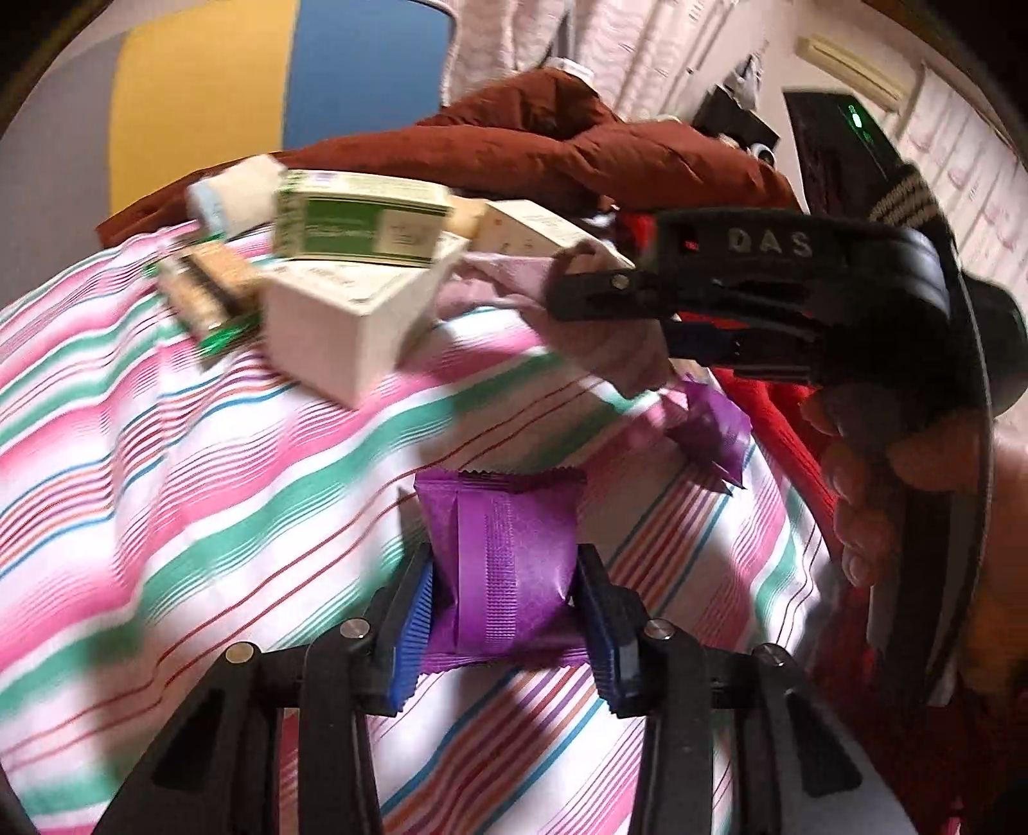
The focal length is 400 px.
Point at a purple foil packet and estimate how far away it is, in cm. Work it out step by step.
Position in the image: (505, 534)
Opposite edges: (435, 570), (574, 569)
Size in pixels = sqrt((574 - 435)^2 + (570 - 569)^2) = 139 px
Real size ≈ 3.7 cm
Distance from the camera = focal length * real size / size in pixels = 400 * 3.7 / 139 = 10.6 cm
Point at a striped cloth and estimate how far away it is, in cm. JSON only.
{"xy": [184, 509], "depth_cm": 10.8}
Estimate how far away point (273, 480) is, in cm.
12.6
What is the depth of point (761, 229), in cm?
7.8
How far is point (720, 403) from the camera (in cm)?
20.2
